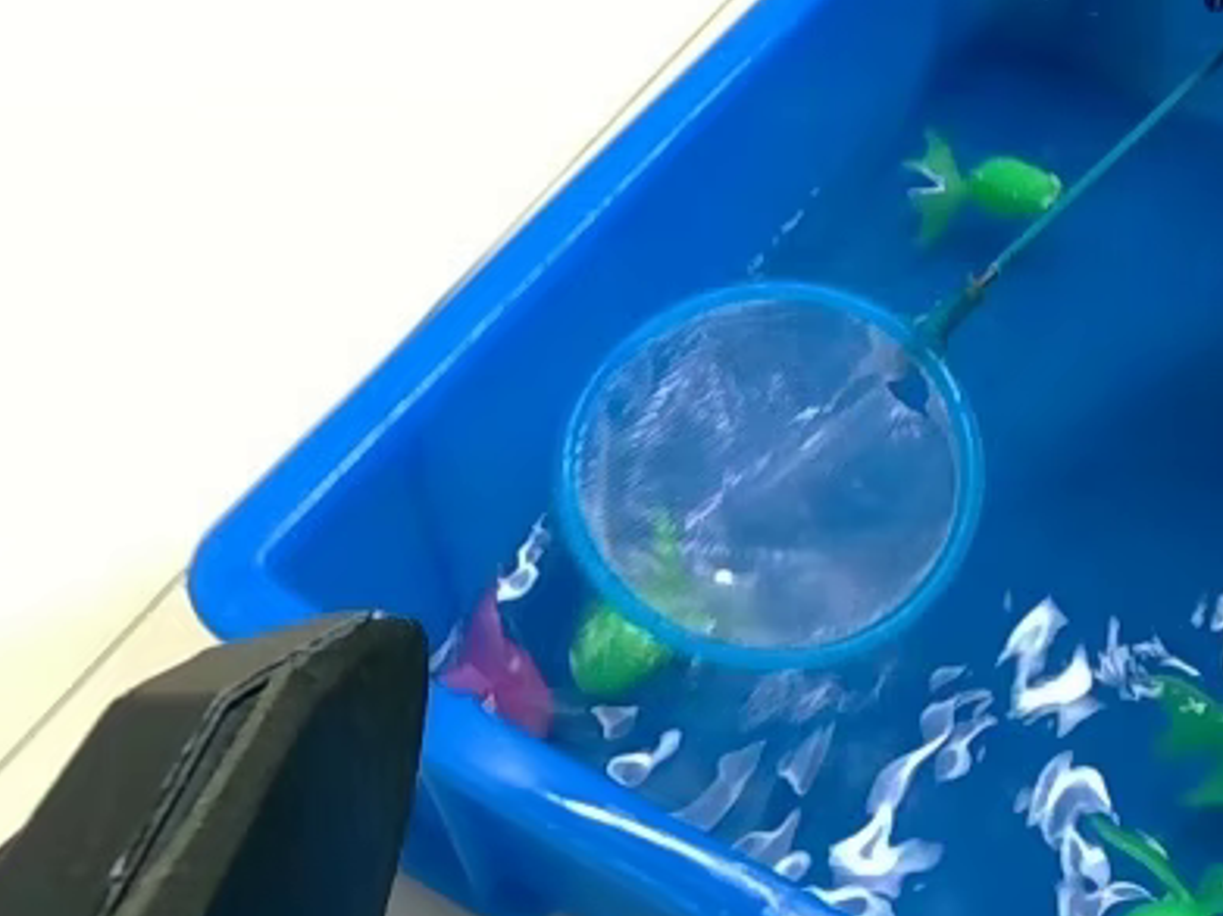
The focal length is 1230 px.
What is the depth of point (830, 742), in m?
0.228
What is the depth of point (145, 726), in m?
0.070
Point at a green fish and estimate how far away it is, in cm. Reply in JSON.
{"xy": [1008, 189], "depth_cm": 30.5}
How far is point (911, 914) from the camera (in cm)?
21.5
